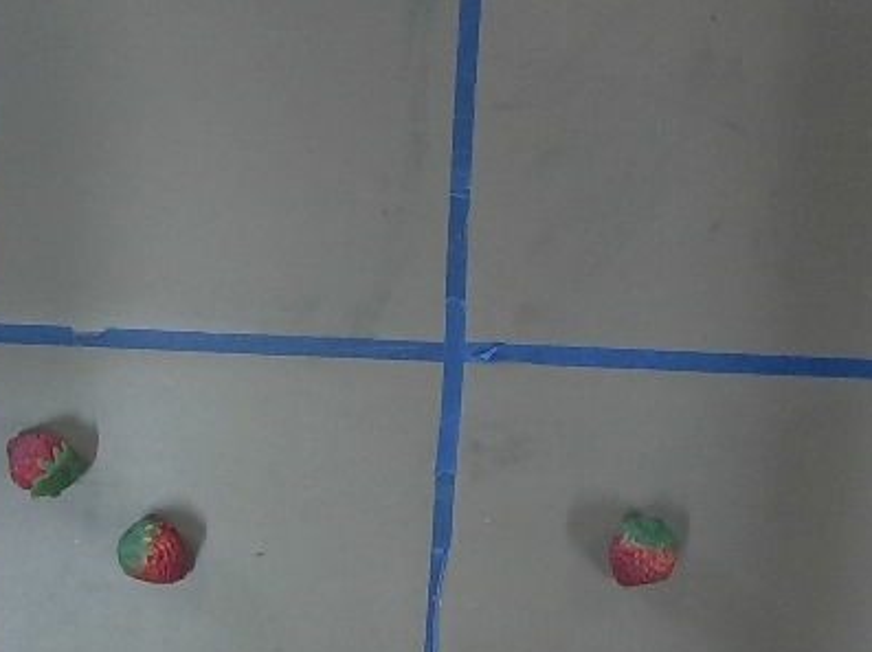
How wide is the strawberry at (646, 545) from the gripper's point of view, in cm?
The strawberry at (646, 545) is approximately 3.1 cm in width.
How far is the strawberry at (646, 545) from me, looking through this camera, in cm?
Relative to the camera, the strawberry at (646, 545) sits at a depth of 49.2 cm.
